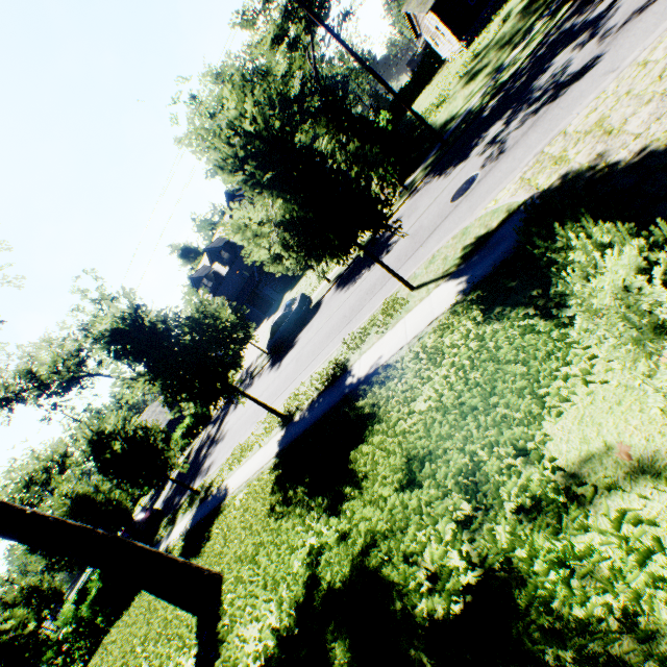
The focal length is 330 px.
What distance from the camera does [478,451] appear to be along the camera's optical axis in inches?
145

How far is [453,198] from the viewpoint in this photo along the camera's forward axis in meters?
10.9

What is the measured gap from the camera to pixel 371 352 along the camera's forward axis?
893 centimetres

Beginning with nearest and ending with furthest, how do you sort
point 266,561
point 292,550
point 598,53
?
point 292,550 → point 266,561 → point 598,53

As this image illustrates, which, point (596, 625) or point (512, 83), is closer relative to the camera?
point (596, 625)

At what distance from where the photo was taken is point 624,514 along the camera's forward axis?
222 cm

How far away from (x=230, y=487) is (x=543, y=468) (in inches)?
489

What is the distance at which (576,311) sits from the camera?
11.4ft

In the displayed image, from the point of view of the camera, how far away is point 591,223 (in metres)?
3.85

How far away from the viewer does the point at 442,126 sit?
794 inches

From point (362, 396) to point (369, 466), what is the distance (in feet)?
7.92

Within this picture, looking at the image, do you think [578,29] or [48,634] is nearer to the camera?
[578,29]

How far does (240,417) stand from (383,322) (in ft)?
47.9

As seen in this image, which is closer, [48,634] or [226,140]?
[226,140]

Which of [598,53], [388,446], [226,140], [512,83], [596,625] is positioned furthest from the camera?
[512,83]

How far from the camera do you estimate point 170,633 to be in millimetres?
8117

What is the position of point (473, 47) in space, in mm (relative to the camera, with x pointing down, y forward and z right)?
(-20990, 24469, 10285)

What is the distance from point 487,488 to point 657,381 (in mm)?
1627

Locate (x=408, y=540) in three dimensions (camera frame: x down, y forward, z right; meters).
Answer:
(2.26, 3.64, 0.81)

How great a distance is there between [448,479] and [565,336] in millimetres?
2158

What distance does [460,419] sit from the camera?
4363mm

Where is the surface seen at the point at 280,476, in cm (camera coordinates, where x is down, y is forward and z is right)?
(382, 890, -140)

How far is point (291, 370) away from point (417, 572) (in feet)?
44.1
